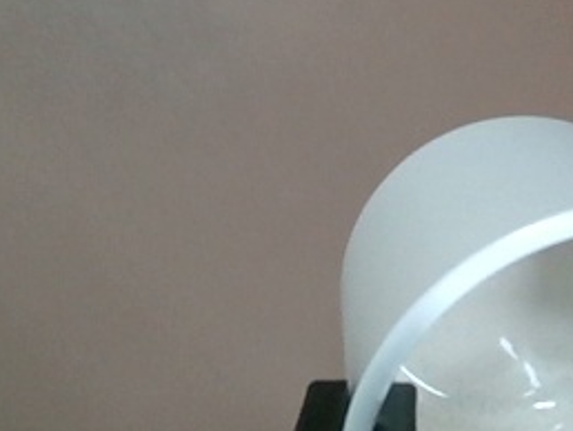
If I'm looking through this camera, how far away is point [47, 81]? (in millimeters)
498 mm
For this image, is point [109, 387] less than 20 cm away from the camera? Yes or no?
no
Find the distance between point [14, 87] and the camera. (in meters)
0.50 m
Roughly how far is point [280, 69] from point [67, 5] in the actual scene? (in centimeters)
12 cm
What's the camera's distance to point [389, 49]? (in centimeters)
51 cm
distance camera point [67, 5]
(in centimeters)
50 cm
